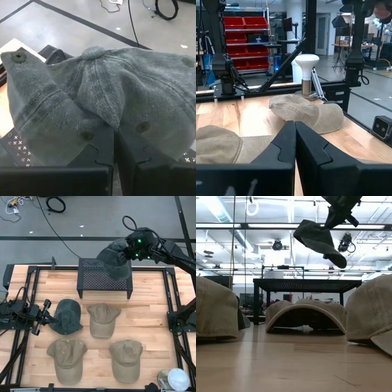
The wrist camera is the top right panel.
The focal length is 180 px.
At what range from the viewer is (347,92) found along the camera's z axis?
2.888ft

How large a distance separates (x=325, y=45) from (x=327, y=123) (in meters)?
5.318

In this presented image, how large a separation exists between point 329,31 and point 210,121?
5.275 meters

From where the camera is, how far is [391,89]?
378.9cm

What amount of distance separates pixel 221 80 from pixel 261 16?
162.45 inches

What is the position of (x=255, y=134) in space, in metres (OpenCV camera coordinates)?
(-0.106, 0.098, 0.467)

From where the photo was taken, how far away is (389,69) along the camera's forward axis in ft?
16.237

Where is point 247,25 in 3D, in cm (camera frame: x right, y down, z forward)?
(-110.7, -172.0, 409.4)

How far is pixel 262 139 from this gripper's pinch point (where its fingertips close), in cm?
30.7

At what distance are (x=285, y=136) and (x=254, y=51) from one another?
4385 millimetres

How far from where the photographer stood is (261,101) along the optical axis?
710 mm

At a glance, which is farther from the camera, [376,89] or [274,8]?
[274,8]

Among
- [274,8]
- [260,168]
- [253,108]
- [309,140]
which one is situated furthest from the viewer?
[274,8]

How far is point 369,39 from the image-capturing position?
15.320 ft

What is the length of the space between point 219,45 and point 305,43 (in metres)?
0.348

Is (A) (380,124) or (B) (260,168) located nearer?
(B) (260,168)

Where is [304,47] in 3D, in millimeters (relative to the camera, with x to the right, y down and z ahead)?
(41, -217, 766)

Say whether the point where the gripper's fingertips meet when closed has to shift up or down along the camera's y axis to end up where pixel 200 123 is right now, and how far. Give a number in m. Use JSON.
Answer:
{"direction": "down", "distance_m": 0.060}

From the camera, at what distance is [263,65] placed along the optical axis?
4338 mm

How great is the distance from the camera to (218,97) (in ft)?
2.287

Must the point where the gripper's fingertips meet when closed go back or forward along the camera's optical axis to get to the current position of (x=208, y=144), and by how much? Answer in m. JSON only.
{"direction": "forward", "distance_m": 0.223}

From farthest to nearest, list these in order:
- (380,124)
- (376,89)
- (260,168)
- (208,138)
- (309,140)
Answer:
(376,89) → (380,124) → (208,138) → (309,140) → (260,168)

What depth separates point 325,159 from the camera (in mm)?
63

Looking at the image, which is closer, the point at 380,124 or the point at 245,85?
the point at 380,124

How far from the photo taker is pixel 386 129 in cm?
43.5

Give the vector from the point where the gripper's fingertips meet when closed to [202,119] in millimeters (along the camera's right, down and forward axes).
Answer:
(-301, 50, 440)

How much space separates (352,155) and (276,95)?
1.552 ft
